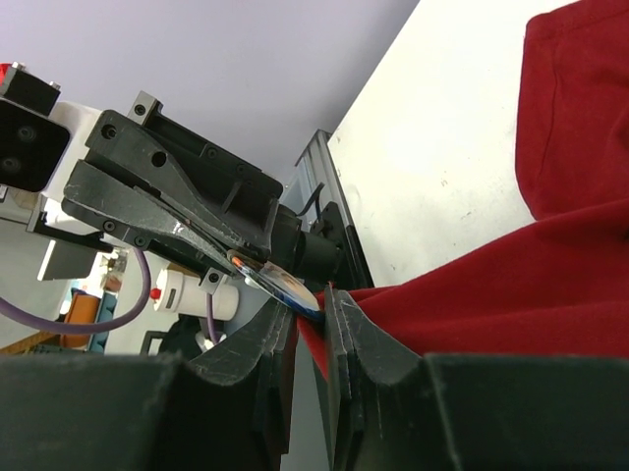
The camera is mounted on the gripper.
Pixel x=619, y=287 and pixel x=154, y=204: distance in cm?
28.3 centimetres.
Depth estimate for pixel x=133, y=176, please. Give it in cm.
19.0 centimetres.
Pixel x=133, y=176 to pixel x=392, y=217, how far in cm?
32.1 centimetres.
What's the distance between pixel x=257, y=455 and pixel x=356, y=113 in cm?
60.2 centimetres.
